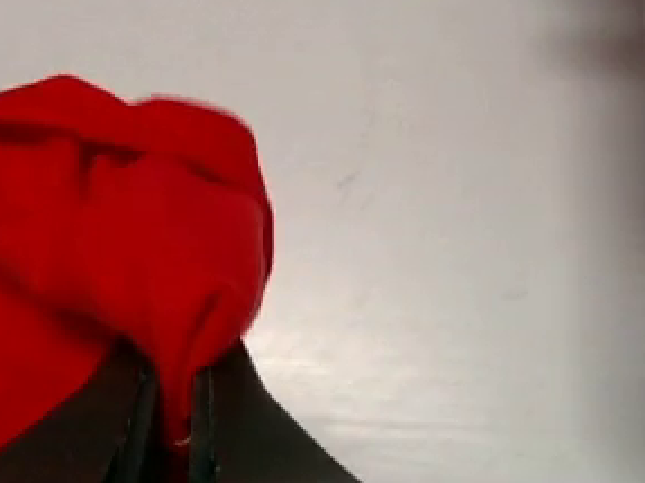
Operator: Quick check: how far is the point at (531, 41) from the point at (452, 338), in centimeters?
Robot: 16.3 cm
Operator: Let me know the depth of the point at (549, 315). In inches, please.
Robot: 16.7 in
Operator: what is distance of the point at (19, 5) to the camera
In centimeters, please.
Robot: 46.5 cm
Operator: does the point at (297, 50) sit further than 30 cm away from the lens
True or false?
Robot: true
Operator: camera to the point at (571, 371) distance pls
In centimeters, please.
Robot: 41.6 cm
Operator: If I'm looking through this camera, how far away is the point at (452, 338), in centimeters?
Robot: 41.8 cm
